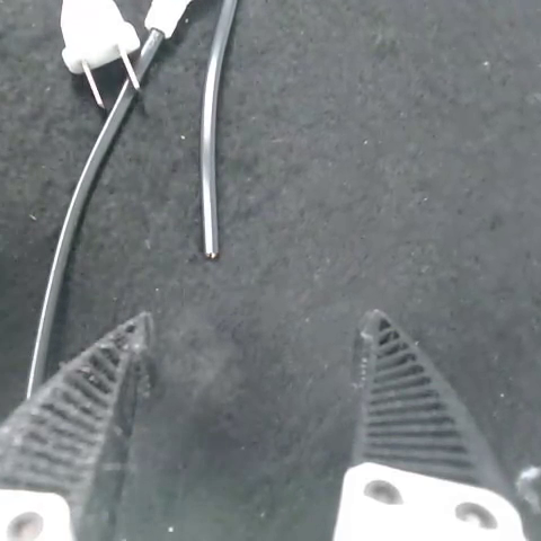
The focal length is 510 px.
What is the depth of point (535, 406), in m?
0.164
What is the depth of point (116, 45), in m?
0.159
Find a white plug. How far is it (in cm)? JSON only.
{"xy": [98, 36], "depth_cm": 15.6}
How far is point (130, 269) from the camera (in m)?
0.160
